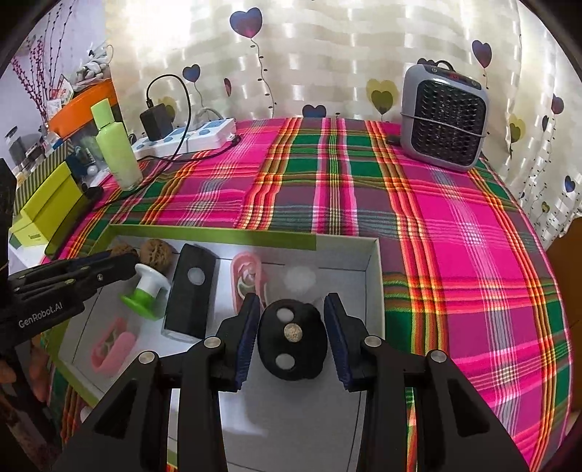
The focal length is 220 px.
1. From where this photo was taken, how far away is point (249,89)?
Roughly 36.4 centimeters from the viewpoint.
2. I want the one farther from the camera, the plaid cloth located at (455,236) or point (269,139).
Point (269,139) is further.
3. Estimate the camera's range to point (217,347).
Approximately 7.4 centimeters.
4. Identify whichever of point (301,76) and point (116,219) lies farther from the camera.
Point (301,76) is deeper.
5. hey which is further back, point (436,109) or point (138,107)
I think point (138,107).
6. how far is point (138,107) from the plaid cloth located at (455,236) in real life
67.8 centimeters or so.
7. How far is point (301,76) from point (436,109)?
approx 26.1 centimeters
